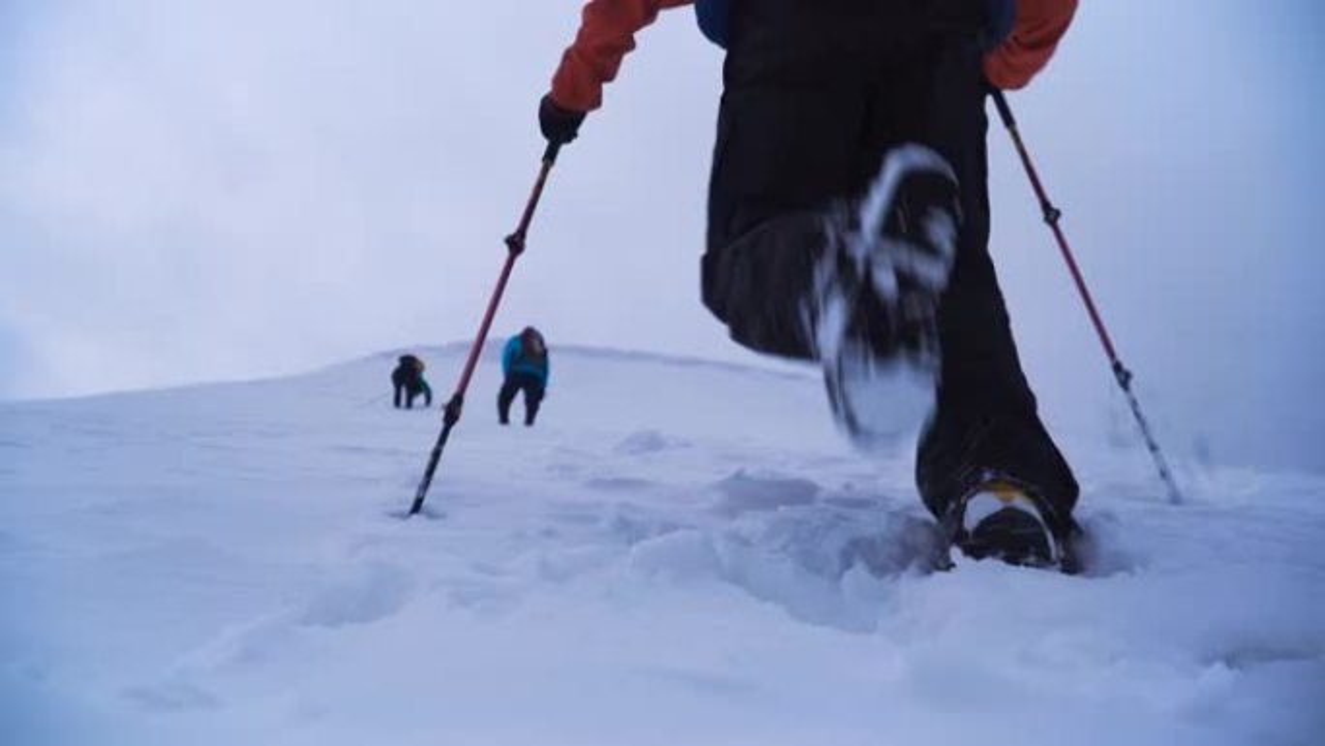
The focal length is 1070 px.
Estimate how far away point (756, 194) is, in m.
1.373
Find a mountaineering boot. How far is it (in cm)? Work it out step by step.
Pixel: (888, 297)
Edges: (861, 444), (911, 146)
Apparent size = √((911 - 861)² + (444 - 146)²) = 302 px
Actual size ≈ 30.9 cm
Distance from the camera = focal length × actual size / apparent size = 1070 × 30.9 / 302 = 109.5 cm
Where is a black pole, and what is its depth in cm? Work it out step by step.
Pixel: (1085, 295)
Edges: (992, 90), (1178, 500)
Apparent size = √((1178 - 992)² + (500 - 90)²) = 450 px
Actual size ≈ 89.2 cm
Distance from the camera = focal length × actual size / apparent size = 1070 × 89.2 / 450 = 212.1 cm
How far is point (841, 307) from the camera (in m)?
1.106
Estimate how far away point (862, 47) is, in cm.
134.4
